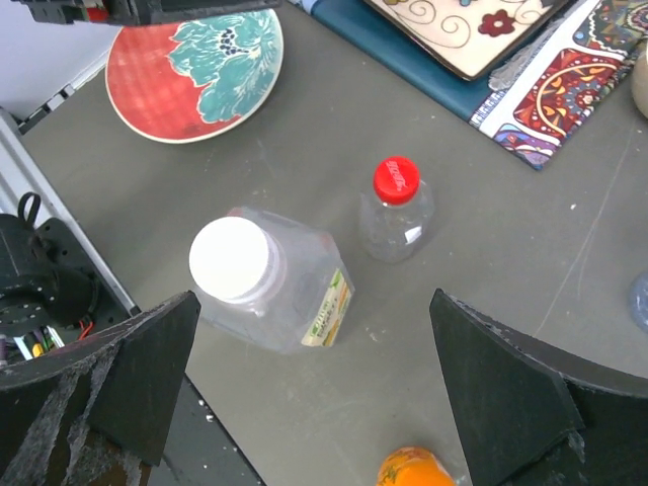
Question: What's the sideways correction so the jaws line up with the orange bottle, in centimetres?
Answer: 7.1cm to the right

Question: How far should the hand move laterally to line up with the red cap @ 397,177, in centimetres?
Answer: 5.1cm to the right

